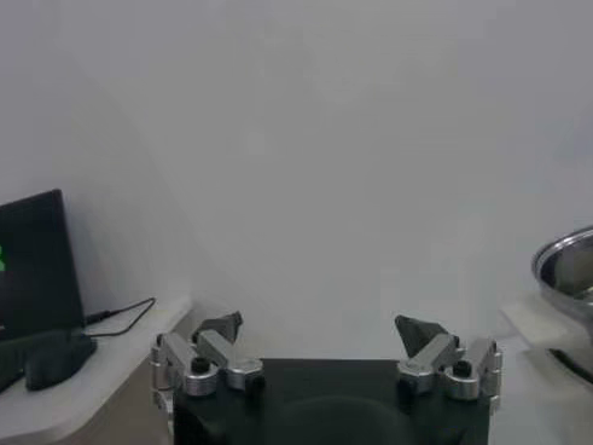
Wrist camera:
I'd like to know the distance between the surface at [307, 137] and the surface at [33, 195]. Approximately 21.3 inches
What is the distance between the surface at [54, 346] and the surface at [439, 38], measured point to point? Approximately 28.3 inches
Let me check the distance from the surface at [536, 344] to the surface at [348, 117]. Approximately 17.2 inches
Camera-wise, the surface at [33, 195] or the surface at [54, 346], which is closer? The surface at [54, 346]
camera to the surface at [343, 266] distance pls Approximately 27.5 inches
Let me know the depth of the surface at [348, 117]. Approximately 25.7 inches
